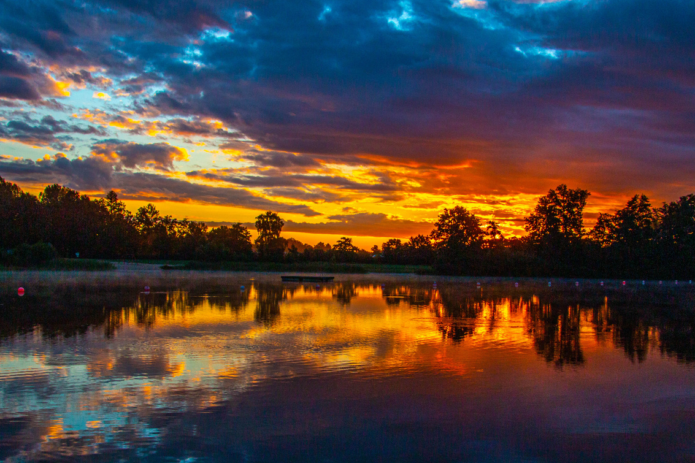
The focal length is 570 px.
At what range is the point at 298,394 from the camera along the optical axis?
9.83 meters

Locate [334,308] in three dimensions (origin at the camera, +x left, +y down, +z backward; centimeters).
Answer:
(64, 364, -2682)

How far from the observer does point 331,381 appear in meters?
10.9

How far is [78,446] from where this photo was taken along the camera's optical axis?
7.02 metres

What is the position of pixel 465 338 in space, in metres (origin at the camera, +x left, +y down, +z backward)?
(-3.55, 3.25, -17.31)

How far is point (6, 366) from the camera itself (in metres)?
11.4

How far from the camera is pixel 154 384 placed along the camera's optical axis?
10.2 m

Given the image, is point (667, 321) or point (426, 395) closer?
point (426, 395)

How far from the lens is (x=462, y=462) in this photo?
22.7ft

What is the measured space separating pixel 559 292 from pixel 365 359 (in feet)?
120

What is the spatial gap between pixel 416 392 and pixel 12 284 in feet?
111

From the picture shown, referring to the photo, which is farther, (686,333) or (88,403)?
(686,333)

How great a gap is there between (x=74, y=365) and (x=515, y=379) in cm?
897

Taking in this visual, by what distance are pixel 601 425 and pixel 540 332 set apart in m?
11.0

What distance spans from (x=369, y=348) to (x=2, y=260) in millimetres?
54960

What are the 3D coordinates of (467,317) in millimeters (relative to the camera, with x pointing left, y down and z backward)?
(-4953, 3582, -23650)

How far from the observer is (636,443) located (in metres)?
7.92

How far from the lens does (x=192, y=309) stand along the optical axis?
78.6ft

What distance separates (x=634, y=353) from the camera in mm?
15250

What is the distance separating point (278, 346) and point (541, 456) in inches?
348

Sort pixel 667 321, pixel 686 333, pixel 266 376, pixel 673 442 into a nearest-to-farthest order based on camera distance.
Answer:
pixel 673 442 < pixel 266 376 < pixel 686 333 < pixel 667 321

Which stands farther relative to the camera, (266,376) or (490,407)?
(266,376)

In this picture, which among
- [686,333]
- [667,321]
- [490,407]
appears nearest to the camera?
[490,407]
